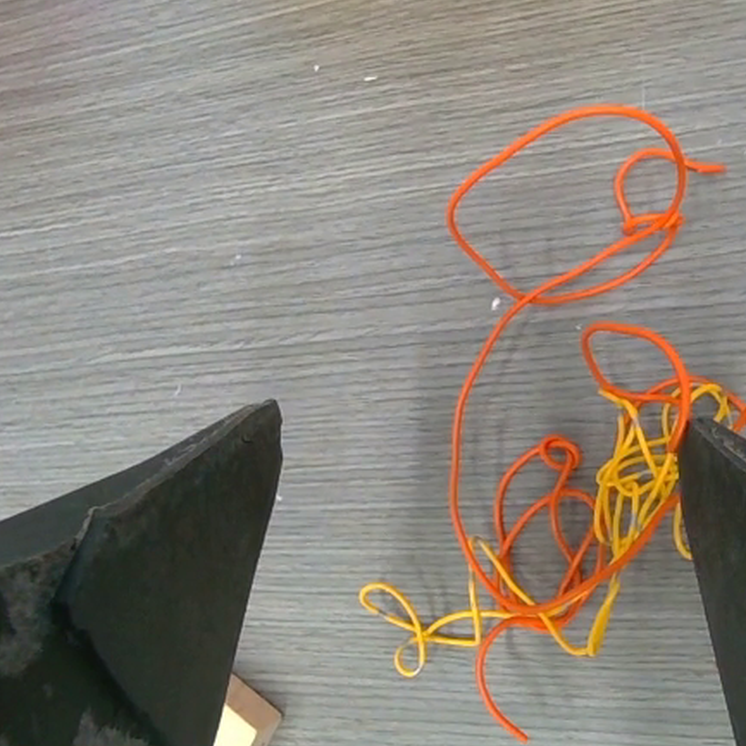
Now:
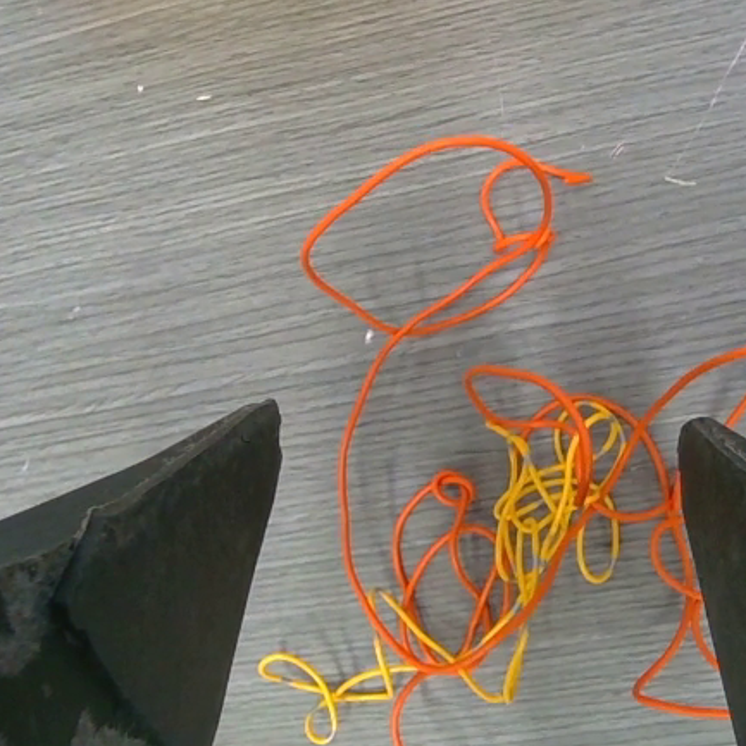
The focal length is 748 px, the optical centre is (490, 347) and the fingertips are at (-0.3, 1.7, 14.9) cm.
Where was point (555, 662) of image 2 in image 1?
[640, 634]
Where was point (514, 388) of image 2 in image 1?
[629, 364]
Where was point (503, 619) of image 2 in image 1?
[593, 582]
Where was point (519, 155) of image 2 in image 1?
[654, 144]
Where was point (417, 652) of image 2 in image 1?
[507, 605]
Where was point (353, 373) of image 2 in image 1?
[477, 336]
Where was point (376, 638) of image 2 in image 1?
[471, 585]
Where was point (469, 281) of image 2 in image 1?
[593, 260]
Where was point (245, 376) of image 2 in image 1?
[377, 330]
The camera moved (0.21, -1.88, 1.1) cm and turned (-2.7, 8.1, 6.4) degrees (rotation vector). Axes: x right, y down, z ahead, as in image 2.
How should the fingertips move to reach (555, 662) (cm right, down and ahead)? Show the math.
Match in image 1: (640, 634)
Lens distortion: small
Corrected for the turn = (640, 634) rotated by (2.7, -8.1, -6.4) degrees = (559, 577)
Shift in y = 577 − 662 = -85 px
Pixels from centre = 577 − 347 = 230 px
Depth = (focal length × move down − pixels from centre × move ahead) / shift = (748 × (-1.88) − 230 × 1.1) / (-85) = (-1406.24 − 253) / (-85) = -1659.24 / (-85) = 19.5 cm
Right of the camera = (x − centre x) × depth / focal length = (555 − 490) × 19.5 / 748 = 1.7 cm
Down from the camera = (y − centre y) × depth / focal length = (662 − 347) × 19.5 / 748 = 8.2 cm
Offset = (right, down, depth) − fingertips = (1.7, 8.2, 19.5) − (-0.3, 1.7, 14.9) = (2.0, 6.5, 4.6) cm
Between the fingers? no
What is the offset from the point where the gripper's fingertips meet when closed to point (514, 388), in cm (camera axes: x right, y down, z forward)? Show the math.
Match in image 1: (629, 364)
Lens distortion: small
Corrected for the turn = (629, 364) rotated by (2.7, -8.1, -6.4) degrees = (521, 319)
Shift in y = 319 − 388 = -69 px
Pixels from centre = 319 − 347 = -28 px
Depth = (focal length × move down − pixels from centre × move ahead) / shift = (748 × (-1.88) − (-28) × 1.1) / (-69) = (-1406.24 − (-30.8)) / (-69) = -1375.44 / (-69) = 19.9 cm
Right of the camera = (x − centre x) × depth / focal length = (514 − 490) × 19.9 / 748 = 0.6 cm
Down from the camera = (y − centre y) × depth / focal length = (388 − 347) × 19.9 / 748 = 1.1 cm
Offset = (right, down, depth) − fingertips = (0.6, 1.1, 19.9) − (-0.3, 1.7, 14.9) = (0.9, -0.6, 5.0) cm
Between the fingers? no
